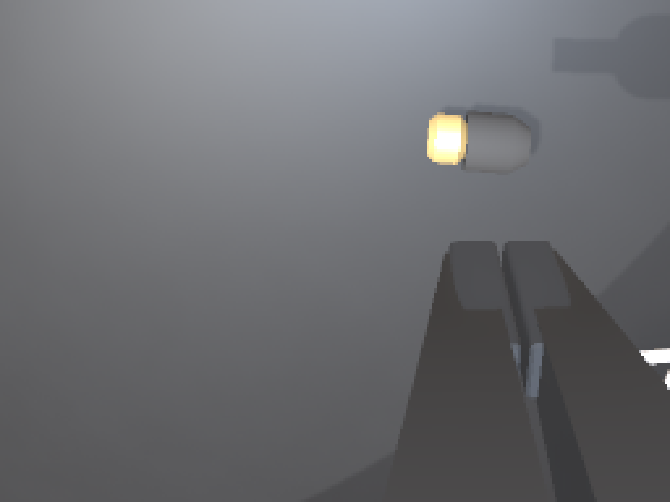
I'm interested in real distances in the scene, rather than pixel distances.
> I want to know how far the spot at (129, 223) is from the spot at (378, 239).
109 mm or so.
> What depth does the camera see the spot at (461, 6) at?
It's 240 mm away.
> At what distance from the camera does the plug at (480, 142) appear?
Somewhere near 240 mm.
